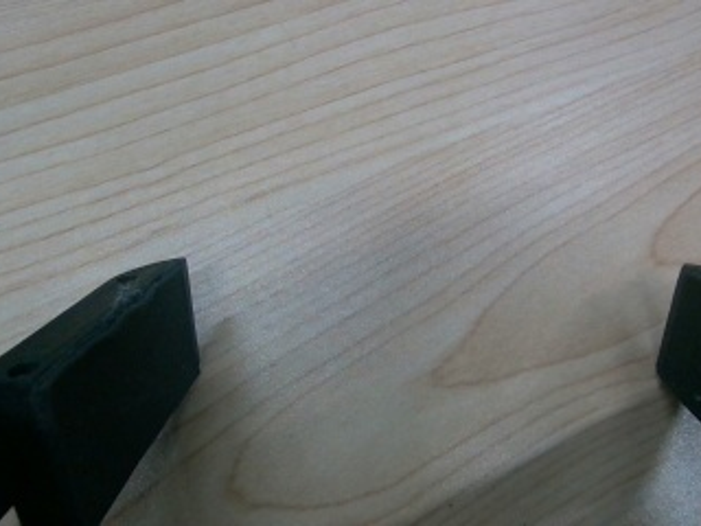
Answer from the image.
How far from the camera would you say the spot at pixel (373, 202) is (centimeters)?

11.2 centimeters.

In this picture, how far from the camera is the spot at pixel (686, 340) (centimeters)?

7.5 centimeters.

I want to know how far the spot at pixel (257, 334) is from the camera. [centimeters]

10.0 centimeters.

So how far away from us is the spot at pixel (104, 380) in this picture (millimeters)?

64 millimeters.

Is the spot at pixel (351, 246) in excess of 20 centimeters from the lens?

No.

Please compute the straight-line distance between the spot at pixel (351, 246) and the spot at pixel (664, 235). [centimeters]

7.2 centimeters.

